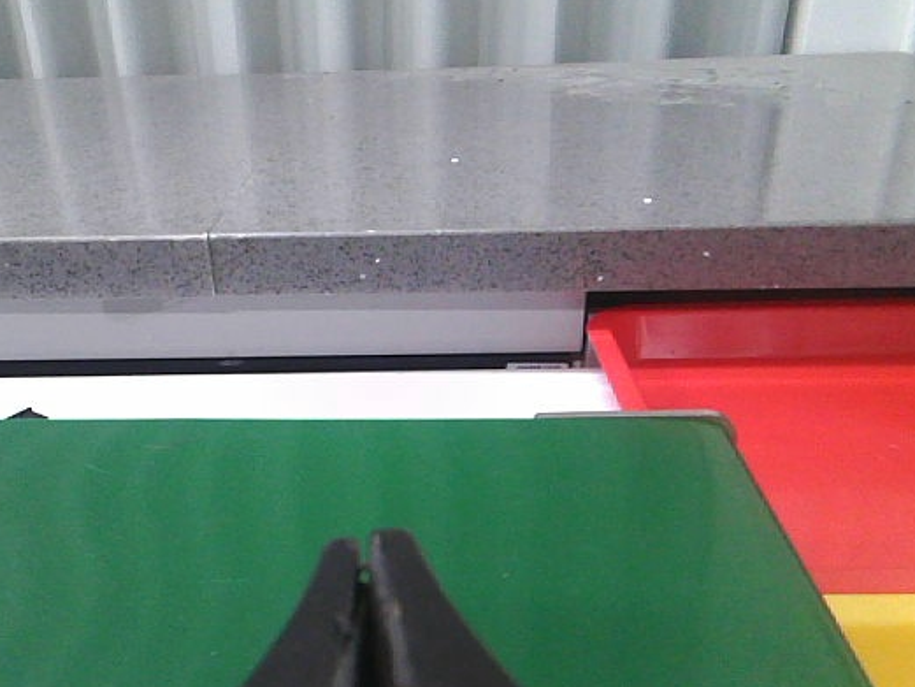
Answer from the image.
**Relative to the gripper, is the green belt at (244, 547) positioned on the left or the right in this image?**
left

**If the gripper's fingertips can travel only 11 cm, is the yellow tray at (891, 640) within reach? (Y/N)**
N

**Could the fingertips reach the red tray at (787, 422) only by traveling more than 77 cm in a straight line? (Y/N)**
N

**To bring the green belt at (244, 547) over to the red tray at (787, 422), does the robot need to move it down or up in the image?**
up

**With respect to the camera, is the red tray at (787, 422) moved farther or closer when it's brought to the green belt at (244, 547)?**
closer

